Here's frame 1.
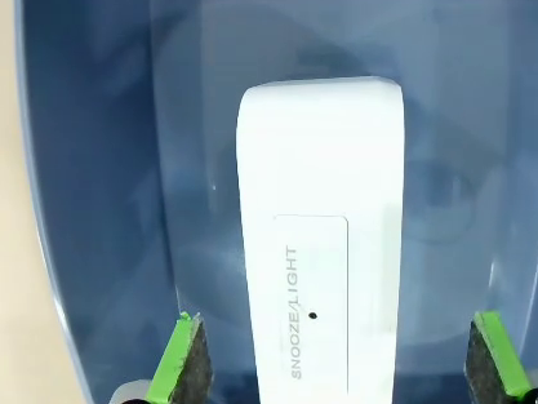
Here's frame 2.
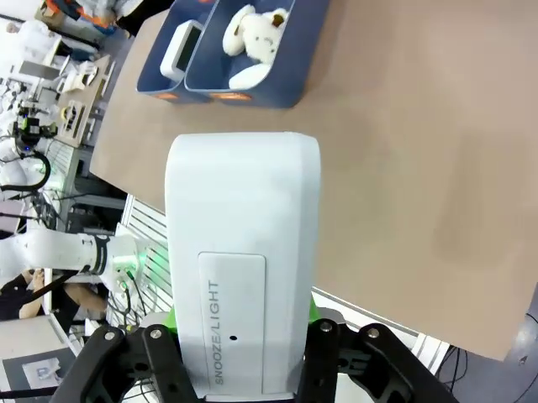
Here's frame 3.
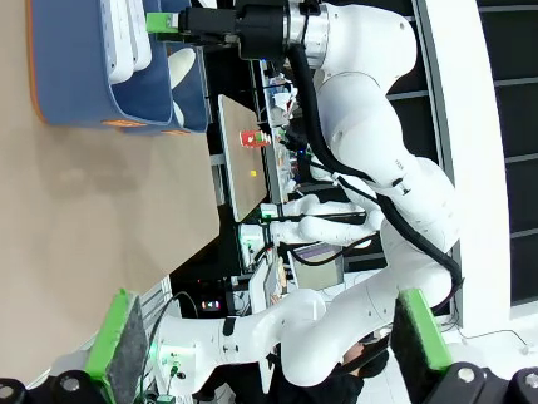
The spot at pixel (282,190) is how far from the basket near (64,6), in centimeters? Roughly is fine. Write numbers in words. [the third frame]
Three hundred twelve centimetres
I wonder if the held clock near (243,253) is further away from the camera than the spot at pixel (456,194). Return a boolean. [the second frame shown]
False
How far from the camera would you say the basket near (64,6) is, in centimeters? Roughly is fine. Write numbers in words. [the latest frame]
Forty centimetres
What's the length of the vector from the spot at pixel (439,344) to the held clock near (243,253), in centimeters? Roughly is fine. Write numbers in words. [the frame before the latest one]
Forty-nine centimetres
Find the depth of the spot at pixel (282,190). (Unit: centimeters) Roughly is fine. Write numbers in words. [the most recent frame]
Three hundred fifty centimetres
